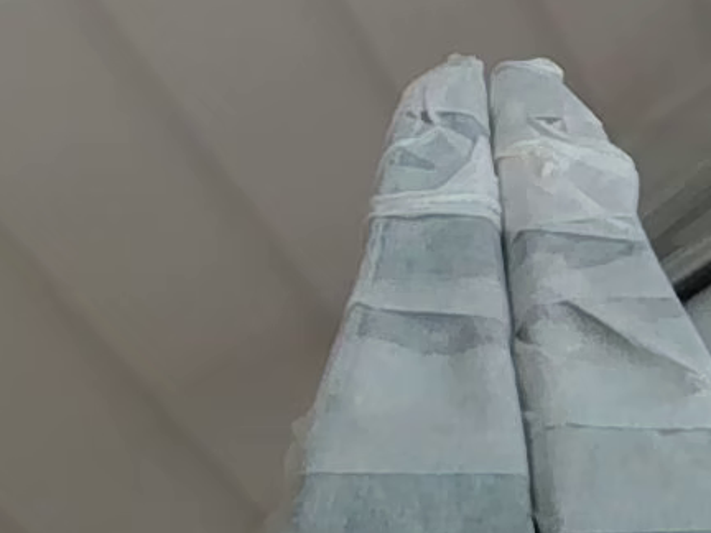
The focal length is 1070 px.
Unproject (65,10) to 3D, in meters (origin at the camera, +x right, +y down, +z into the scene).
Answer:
(-0.098, -0.088, 0.361)

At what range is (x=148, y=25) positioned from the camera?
14.77 inches

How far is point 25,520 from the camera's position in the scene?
436 millimetres

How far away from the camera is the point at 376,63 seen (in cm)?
42.0

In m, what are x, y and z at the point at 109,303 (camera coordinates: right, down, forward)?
(-0.092, 0.013, 0.414)

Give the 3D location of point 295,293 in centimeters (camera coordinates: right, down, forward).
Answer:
(-2.4, 1.0, 44.8)

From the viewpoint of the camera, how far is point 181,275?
1.386ft

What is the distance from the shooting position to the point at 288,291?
0.446m

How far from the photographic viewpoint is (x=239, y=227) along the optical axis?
1.391ft

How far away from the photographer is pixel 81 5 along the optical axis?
362 mm

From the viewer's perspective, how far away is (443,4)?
1.383 ft

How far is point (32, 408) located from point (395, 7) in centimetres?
20.8

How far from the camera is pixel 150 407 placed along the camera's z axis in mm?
441
